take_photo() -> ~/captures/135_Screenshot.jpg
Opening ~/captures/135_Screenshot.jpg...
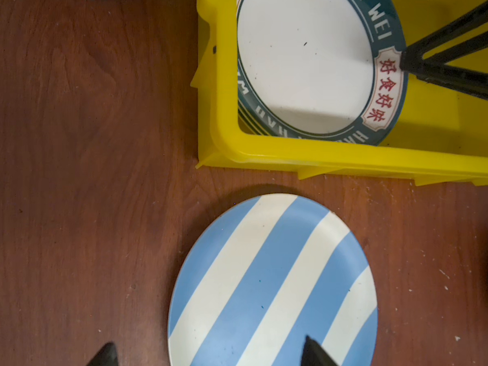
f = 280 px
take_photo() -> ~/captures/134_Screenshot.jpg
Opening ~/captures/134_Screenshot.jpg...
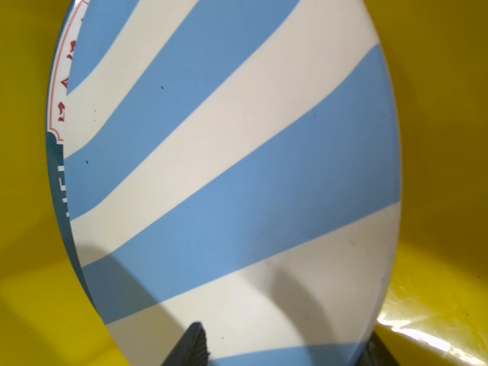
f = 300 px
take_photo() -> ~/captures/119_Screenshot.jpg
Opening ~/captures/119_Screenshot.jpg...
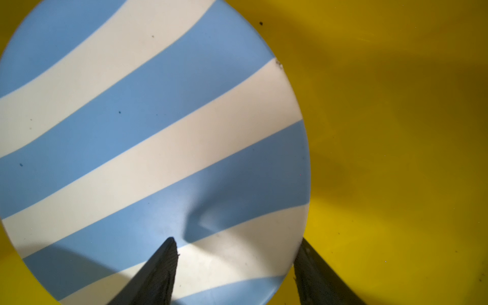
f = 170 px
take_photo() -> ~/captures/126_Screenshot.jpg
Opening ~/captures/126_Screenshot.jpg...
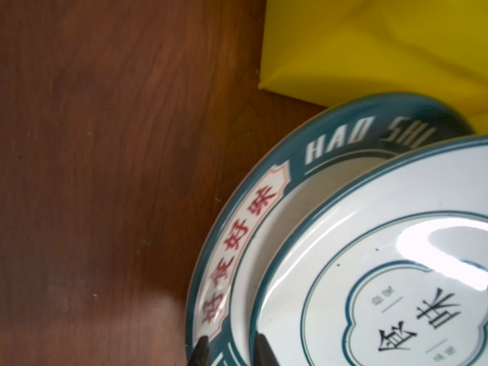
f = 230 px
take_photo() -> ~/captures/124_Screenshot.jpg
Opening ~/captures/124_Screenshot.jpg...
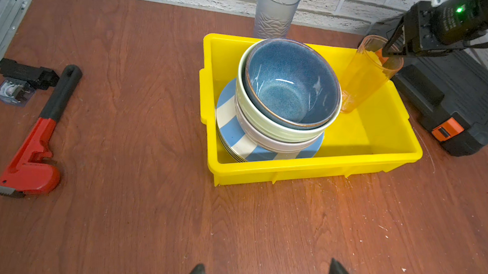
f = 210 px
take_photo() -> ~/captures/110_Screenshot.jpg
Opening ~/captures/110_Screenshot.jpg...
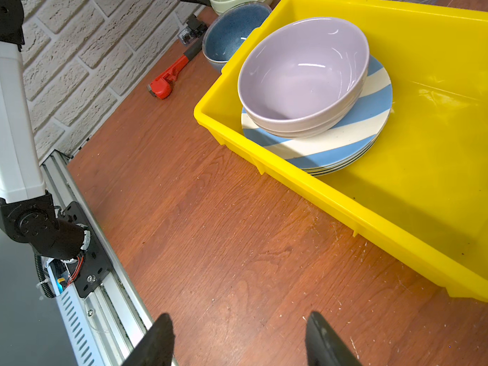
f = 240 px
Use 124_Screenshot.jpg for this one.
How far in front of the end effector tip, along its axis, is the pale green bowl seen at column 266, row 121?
19.6 cm.
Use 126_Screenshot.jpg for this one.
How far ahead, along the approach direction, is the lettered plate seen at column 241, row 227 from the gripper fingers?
3.1 cm.
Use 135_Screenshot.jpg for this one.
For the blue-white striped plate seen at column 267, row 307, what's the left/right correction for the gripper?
Right: 5.3 cm.
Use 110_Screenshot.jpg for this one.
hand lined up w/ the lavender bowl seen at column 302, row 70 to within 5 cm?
No.
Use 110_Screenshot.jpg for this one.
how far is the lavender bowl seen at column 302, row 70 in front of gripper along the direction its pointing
31.1 cm.
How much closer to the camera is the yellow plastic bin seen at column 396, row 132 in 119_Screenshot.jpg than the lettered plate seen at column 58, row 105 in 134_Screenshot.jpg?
7.0 cm.
